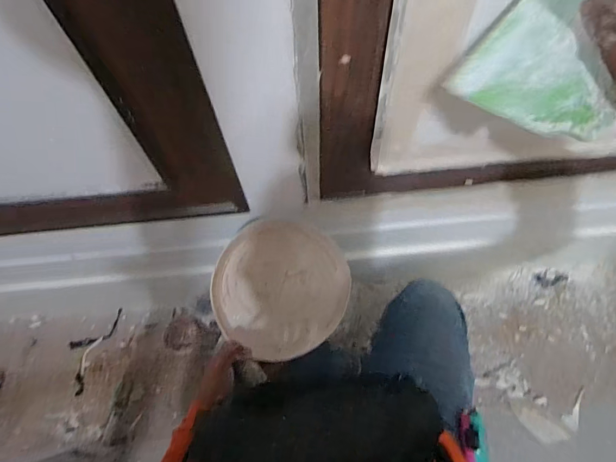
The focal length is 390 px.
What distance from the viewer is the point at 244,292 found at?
1.976ft

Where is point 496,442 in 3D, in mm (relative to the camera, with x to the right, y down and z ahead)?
(406, 454, 833)

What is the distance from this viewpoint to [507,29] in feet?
1.043

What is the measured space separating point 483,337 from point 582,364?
217mm

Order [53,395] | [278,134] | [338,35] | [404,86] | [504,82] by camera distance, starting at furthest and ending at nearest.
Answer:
[53,395] → [278,134] → [404,86] → [338,35] → [504,82]

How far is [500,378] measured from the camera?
2.874ft

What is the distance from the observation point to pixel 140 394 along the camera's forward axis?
2.861 feet

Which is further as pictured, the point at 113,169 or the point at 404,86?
the point at 113,169

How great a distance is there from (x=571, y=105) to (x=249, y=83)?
290 mm

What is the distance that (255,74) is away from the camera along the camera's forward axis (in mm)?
399

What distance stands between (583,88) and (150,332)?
987 mm

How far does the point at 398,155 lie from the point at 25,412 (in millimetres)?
1038

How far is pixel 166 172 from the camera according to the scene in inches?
20.33

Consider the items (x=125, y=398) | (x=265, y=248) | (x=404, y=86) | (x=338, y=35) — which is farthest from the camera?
(x=125, y=398)

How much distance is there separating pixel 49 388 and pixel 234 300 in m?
0.676

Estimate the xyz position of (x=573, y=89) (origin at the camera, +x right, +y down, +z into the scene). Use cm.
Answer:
(18.7, -10.0, 27.3)

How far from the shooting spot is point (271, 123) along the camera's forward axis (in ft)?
1.531

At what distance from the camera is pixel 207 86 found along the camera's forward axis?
0.399 meters

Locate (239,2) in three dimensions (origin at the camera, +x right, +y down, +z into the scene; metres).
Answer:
(-0.059, -0.195, 0.330)

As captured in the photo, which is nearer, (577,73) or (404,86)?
(577,73)

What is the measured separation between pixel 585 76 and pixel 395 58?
0.166m

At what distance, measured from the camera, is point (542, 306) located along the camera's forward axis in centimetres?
94.9
